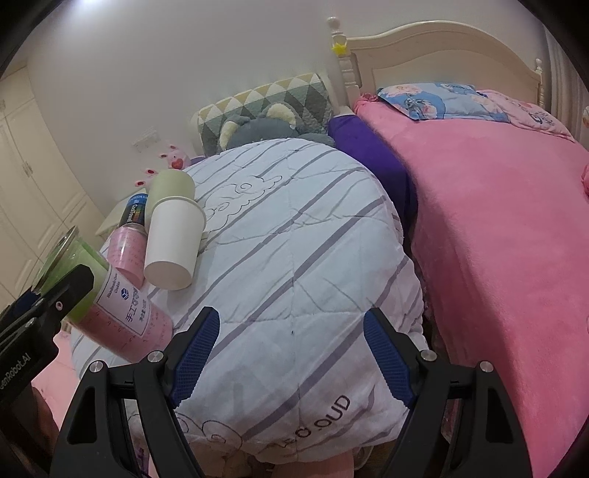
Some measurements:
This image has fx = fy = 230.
Seen from the camera, the surface at x=123, y=116 lies at a depth of 963 mm.
The surface at x=225, y=115 has a depth from the camera of 927 mm.
Measured in 3D, the distance from the surface at x=123, y=116 to the surface at x=325, y=328 is 1643 mm.
In this image, the depth of the surface at x=297, y=290 is roughly 175 mm.
